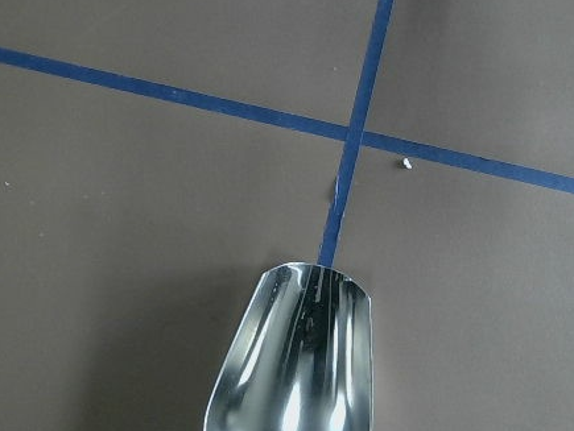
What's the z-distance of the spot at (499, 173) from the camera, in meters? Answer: about 0.404 meters
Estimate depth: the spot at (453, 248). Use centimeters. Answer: about 40.0 centimeters
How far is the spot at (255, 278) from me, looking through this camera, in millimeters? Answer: about 402 millimeters
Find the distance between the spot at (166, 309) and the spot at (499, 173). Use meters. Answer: about 0.238 meters
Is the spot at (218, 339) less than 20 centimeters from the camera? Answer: no
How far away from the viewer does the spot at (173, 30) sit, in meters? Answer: about 0.417 meters
